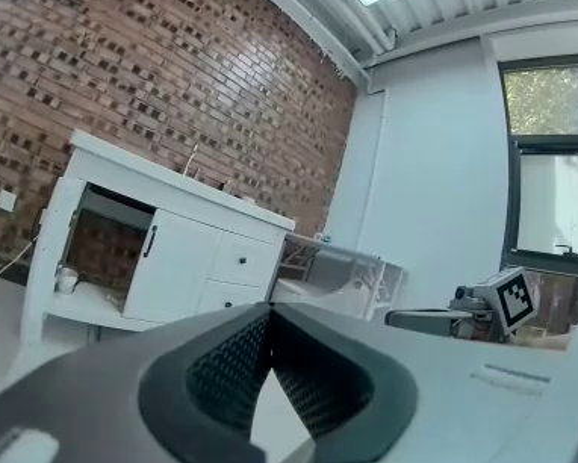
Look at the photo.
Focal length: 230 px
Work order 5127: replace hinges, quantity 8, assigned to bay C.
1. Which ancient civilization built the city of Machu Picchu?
The Inca civilization built Machu Picchu.
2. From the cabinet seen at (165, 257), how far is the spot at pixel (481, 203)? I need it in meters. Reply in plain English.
Around 1.83 metres.
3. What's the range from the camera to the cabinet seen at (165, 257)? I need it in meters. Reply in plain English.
Depth: 0.81 metres.
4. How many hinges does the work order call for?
8 hinges
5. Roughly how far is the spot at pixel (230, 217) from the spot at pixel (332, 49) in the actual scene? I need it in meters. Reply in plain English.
Looks like 2.01 metres.
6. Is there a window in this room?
Yes, there is.
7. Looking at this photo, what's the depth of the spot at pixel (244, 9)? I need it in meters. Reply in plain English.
The depth is 1.19 metres.
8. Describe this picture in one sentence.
A tilted wide-angle view past a dark gripper shows a room with a brick wall, a white cabinet with a sink tap, and a window on the right.
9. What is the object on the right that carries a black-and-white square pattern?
It is a box-like device with a printed square marker on its face.
